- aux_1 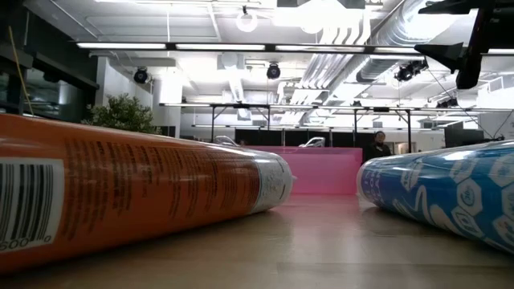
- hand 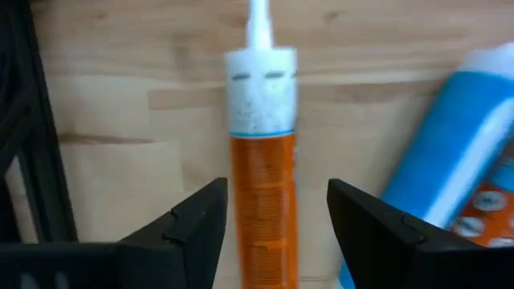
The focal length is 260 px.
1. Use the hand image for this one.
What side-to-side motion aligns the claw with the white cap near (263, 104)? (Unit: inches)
left by 0.3
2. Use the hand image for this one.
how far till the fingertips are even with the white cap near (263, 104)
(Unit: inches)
2.5
